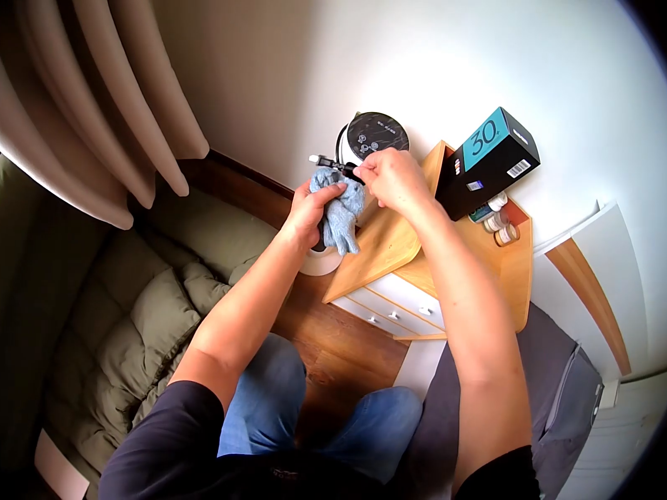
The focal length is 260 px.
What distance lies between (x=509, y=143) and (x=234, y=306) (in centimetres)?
49.1

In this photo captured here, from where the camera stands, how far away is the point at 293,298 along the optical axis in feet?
2.810

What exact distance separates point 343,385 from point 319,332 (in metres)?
0.211

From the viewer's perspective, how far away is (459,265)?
0.939ft

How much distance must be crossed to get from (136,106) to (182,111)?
0.134 m

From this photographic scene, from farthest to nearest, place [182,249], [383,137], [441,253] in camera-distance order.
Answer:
[182,249], [383,137], [441,253]

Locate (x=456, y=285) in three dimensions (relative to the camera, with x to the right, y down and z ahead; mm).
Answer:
(150, 43, 284)

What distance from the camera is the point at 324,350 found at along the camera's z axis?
84.2cm

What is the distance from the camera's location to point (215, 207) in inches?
28.37

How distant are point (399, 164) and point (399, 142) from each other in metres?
0.139

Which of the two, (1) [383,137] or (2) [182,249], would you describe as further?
(2) [182,249]

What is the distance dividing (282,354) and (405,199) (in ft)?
1.055

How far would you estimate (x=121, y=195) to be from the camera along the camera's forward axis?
1.598ft

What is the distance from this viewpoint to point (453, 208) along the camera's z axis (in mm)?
493

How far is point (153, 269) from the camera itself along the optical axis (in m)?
0.613

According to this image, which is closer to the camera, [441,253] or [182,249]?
[441,253]

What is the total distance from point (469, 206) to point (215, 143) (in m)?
0.893

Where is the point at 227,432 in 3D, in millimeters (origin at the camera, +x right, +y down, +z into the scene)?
(-176, 325, 340)

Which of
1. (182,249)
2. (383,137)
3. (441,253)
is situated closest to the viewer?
(441,253)

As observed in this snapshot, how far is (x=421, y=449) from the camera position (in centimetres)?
43.9

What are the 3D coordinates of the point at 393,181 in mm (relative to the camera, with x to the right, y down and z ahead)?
(81, -90, 327)

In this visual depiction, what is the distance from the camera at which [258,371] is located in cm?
38.4
